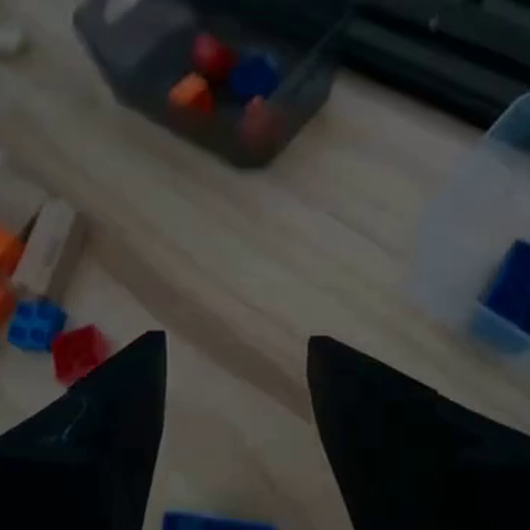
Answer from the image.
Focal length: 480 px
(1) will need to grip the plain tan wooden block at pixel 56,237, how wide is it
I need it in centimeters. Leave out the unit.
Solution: 4.3
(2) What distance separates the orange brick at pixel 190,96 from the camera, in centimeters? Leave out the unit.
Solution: 38.8
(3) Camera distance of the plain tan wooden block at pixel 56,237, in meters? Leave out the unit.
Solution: 0.368
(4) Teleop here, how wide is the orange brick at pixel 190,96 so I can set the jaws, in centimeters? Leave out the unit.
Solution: 3.2
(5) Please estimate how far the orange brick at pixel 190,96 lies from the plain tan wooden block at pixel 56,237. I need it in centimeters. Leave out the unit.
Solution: 15.6
